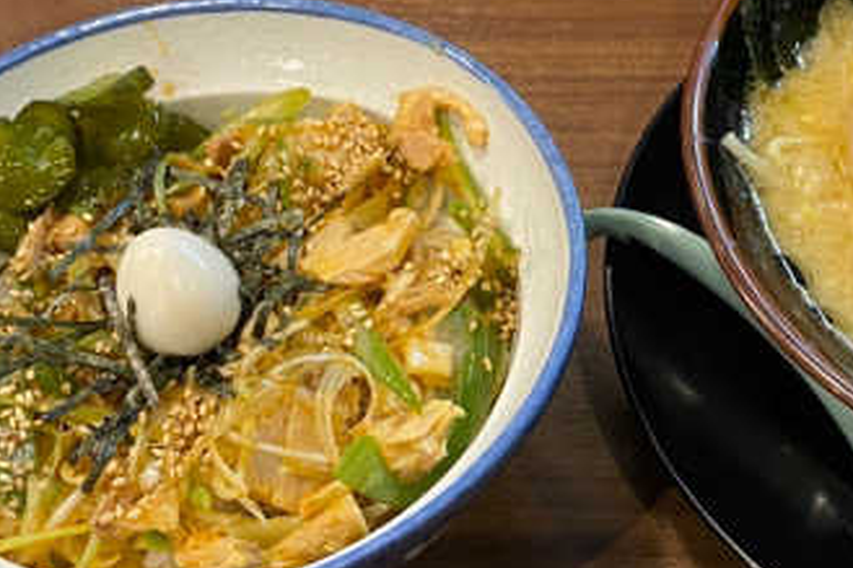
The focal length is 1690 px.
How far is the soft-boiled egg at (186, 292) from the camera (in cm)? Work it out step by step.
Endpoints: (176, 227), (176, 359)
True size ≈ 2.9 cm
Size in pixels = 359 - 227 = 132 px
Distance = focal length · true size / size in pixels = 1690 · 2.9 / 132 = 37.1 cm
